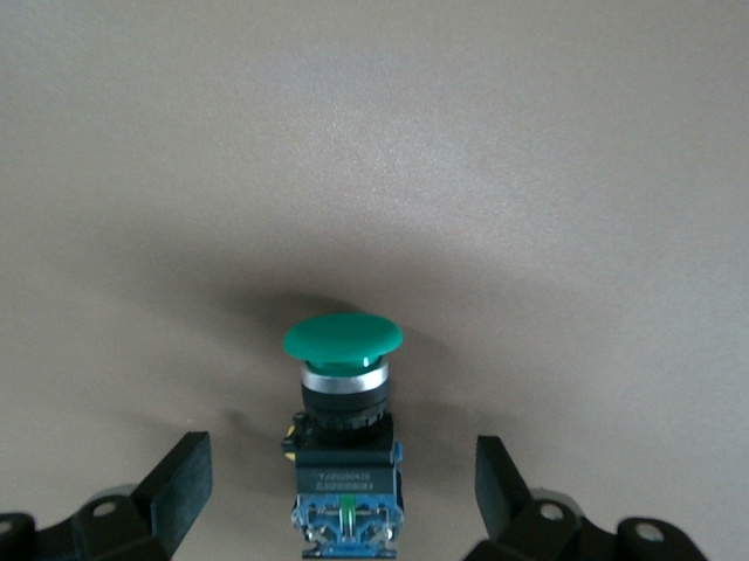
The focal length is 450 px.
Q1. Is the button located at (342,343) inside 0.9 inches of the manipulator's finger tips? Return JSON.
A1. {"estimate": false}

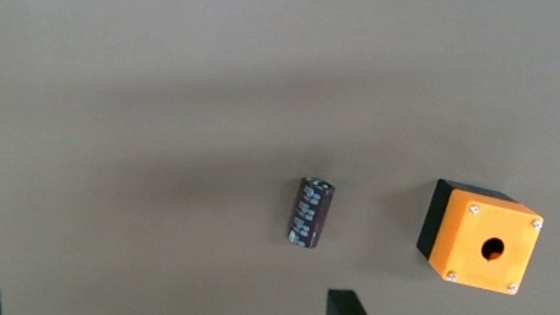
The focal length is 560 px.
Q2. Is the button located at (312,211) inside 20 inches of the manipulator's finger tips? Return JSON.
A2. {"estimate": true}

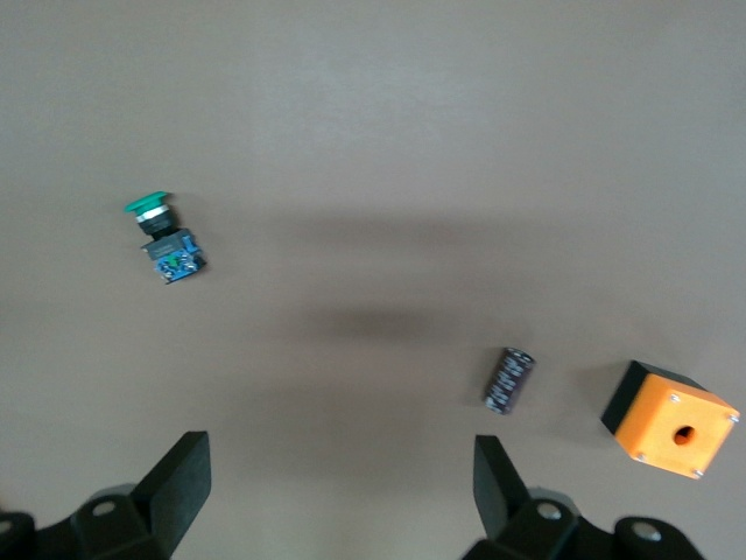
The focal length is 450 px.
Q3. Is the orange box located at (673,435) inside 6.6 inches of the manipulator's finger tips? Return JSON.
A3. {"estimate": false}

